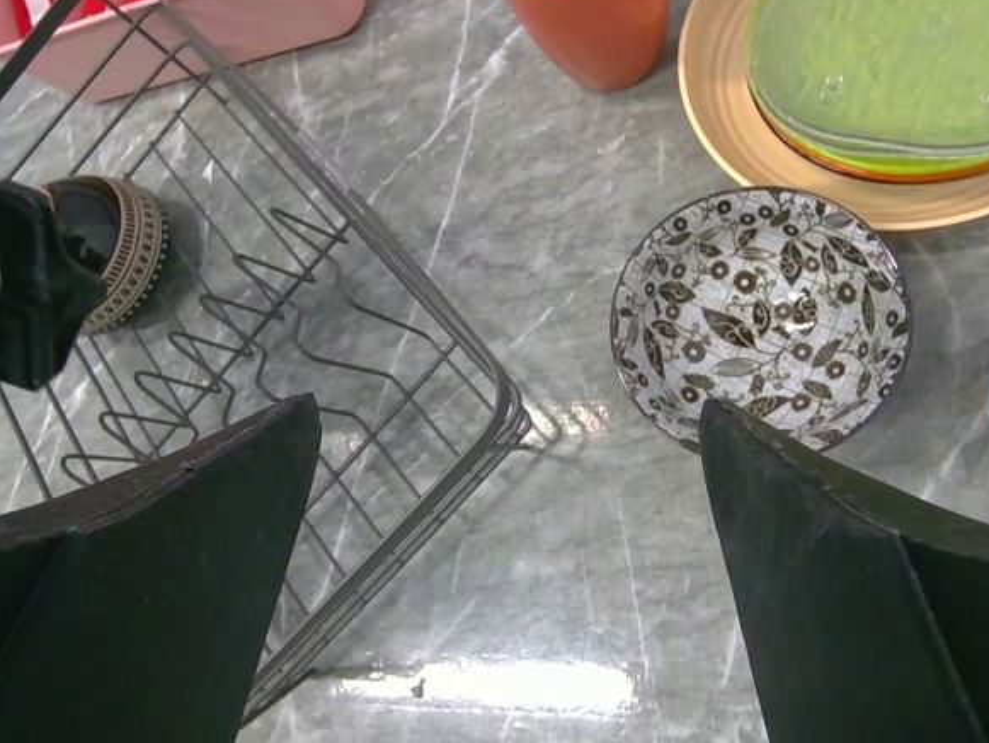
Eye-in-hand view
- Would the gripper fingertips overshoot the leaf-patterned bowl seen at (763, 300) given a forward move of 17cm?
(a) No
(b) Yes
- b
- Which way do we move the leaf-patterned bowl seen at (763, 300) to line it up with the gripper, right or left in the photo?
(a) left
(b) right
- a
